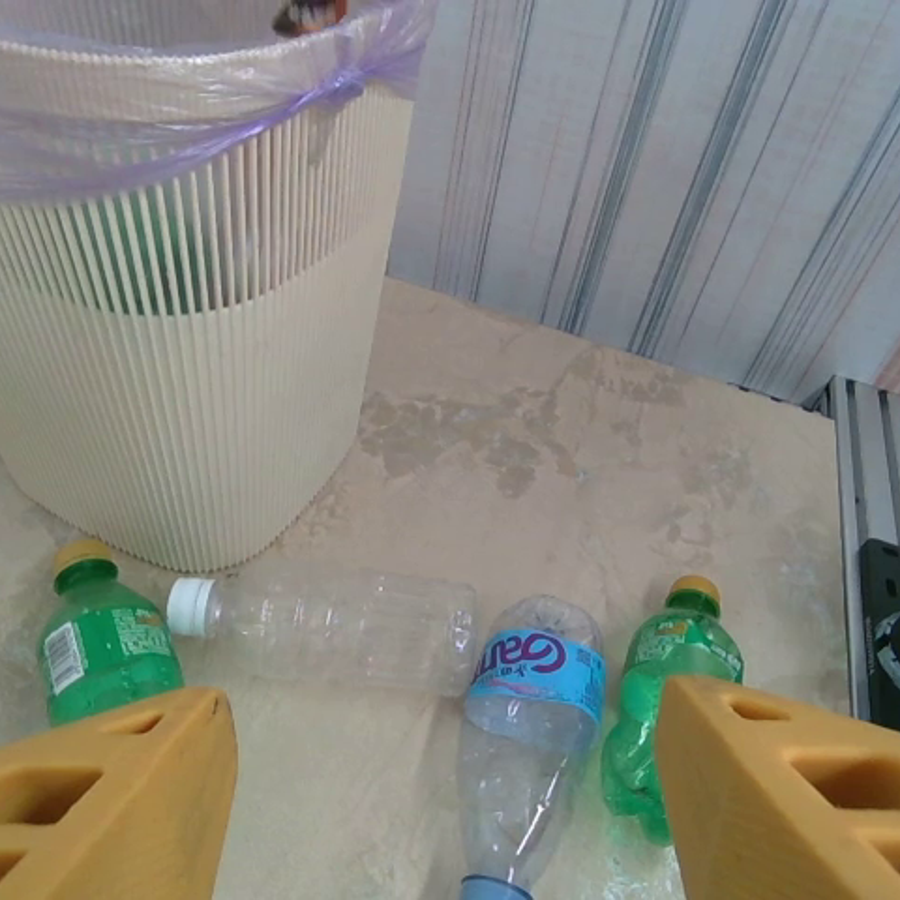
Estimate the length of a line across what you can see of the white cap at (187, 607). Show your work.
True span ≈ 3.0 cm
Edge pixels: (183, 635), (193, 577)
Apparent span = √((193 − 183)² + (635 − 577)²) = 59 px
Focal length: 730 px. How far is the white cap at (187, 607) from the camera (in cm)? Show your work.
Distance = focal length × true span / apparent span = 730 × 3.0 / 59 = 37.1 cm
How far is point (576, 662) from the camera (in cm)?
37.5
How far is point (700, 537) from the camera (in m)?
0.519
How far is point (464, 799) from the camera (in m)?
0.348
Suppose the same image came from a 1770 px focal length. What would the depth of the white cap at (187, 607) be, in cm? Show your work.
Distance = focal length × true span / apparent span = 1770 × 3.0 / 59 = 90.0 cm
